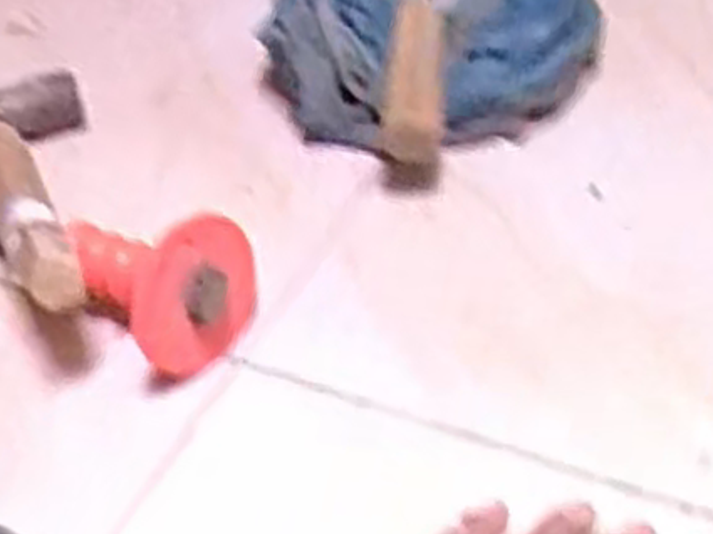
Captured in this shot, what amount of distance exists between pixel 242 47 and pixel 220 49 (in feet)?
0.084

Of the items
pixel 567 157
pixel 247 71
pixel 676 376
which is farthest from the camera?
pixel 247 71

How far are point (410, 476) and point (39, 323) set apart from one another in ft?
0.684

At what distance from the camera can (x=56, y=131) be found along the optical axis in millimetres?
790

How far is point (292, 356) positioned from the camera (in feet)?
2.021

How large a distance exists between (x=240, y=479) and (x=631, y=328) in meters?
0.205

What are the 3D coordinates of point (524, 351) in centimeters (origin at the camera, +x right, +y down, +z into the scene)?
(8.2, 4.1, 61.2)

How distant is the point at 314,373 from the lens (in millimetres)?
608

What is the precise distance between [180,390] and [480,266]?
0.171 metres

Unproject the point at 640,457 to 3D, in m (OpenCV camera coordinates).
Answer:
(0.126, 0.084, 0.561)

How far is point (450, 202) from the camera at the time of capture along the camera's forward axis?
2.304ft

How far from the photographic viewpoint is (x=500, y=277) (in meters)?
0.658

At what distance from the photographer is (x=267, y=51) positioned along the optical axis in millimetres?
765

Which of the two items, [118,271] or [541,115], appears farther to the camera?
[541,115]

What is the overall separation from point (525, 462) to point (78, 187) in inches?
14.73

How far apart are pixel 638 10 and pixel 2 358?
0.502 metres

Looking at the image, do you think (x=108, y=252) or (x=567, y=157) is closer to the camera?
(x=108, y=252)

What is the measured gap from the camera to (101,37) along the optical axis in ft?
2.884

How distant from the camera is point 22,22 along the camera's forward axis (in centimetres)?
91.5

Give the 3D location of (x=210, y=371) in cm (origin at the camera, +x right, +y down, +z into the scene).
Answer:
(-7.1, 5.1, 61.5)

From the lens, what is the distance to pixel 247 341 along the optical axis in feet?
2.047

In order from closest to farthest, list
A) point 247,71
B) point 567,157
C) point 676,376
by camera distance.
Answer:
point 676,376 → point 567,157 → point 247,71

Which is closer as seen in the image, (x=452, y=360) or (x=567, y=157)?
(x=452, y=360)
